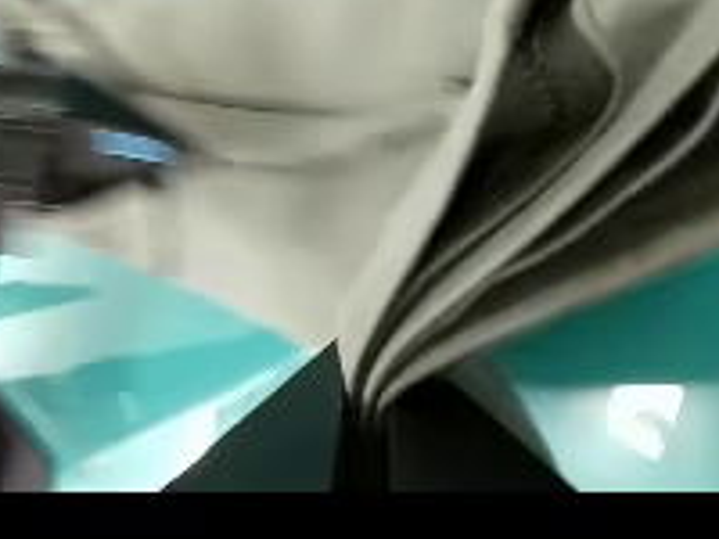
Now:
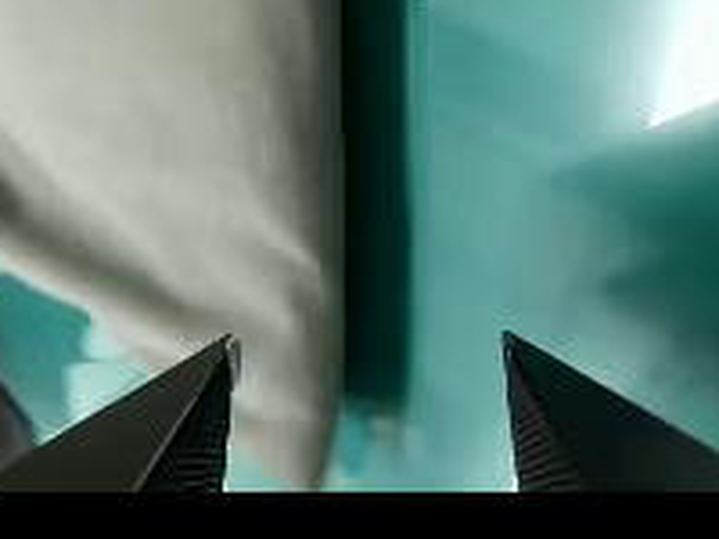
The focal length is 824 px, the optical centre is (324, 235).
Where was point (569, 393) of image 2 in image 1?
on the gripper
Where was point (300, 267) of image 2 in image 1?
[288, 200]
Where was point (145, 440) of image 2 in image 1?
on the gripper
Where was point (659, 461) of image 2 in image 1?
on the gripper
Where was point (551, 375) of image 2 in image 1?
on the gripper
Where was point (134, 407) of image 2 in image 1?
on the gripper
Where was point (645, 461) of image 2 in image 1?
on the gripper
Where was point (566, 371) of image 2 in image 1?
on the gripper
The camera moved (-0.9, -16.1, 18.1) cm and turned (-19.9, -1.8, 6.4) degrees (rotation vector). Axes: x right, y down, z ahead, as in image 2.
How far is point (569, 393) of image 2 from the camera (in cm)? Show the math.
In image 1: it moves with the camera, so can't triangulate
Depth ≈ 13.3 cm
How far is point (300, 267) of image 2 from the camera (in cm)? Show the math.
In image 1: (288, 200)
Lens distortion: small
Corrected for the turn = (288, 200) rotated by (19.9, 1.8, -6.4) degrees = (291, -99)
Parallax in y = -99 - 267 = -366 px
Pixels from centre = -99 - 235 = -334 px
Depth = (focal length · move down - pixels from centre · move ahead) / parallax = (824 · (-16.1) - (-334) · 18.1) / (-366) = (-13266.4 - (-6045.4)) / (-366) = -7221 / (-366) = 19.7 cm
